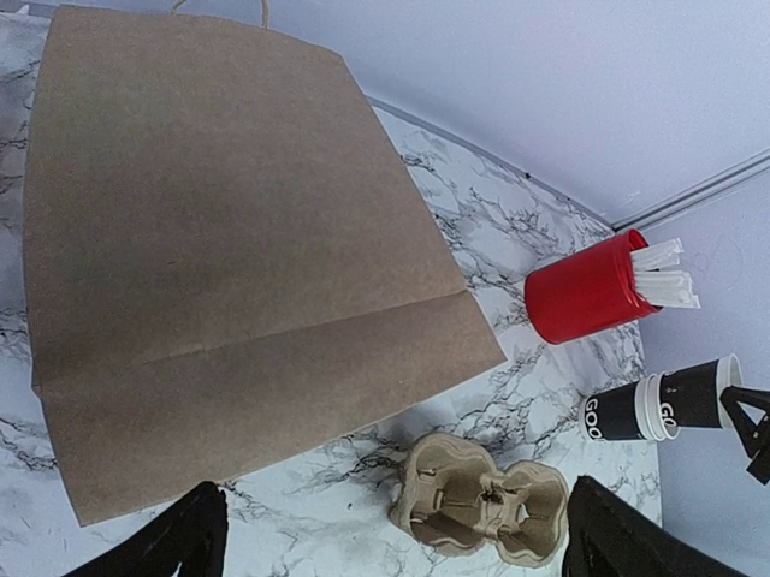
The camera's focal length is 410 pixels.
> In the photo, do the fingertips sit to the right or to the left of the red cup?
left
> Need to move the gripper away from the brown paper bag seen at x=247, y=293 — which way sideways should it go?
right
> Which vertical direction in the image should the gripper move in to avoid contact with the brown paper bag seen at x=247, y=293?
down
